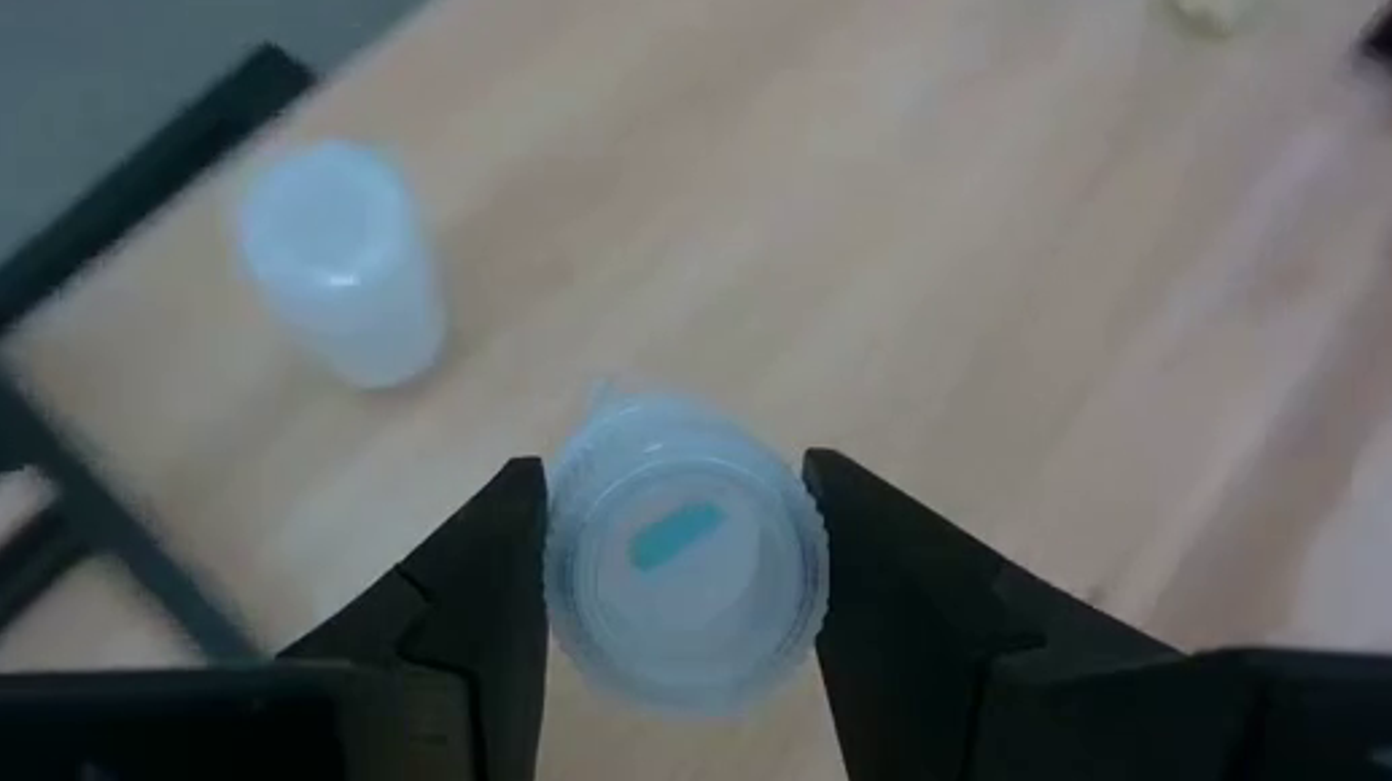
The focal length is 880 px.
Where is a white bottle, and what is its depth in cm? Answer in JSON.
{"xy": [335, 230], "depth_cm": 14.8}
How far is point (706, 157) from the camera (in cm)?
22.2
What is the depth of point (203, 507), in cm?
19.1
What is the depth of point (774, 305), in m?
0.21
